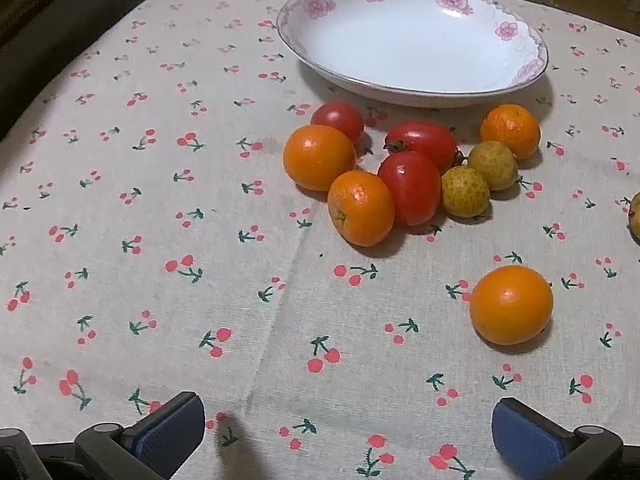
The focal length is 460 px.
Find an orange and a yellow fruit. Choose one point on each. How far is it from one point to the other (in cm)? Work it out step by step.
Orange: pixel (511, 305), depth: about 17.4 cm
Yellow fruit: pixel (463, 187), depth: about 20.9 cm
Offset across the image: about 5.7 cm
Depth offset = 20.9 - 17.4 = 3.5 cm
Distance = sqrt(offset across the image^2 + depth offset^2) = sqrt(5.7^2 + 3.5^2) = 6.7 cm
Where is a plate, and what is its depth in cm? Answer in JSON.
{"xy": [402, 40], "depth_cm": 30.2}
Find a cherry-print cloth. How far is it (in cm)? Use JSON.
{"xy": [133, 253], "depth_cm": 20.8}
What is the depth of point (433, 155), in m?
0.22
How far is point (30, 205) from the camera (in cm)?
21.9
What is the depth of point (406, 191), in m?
0.20
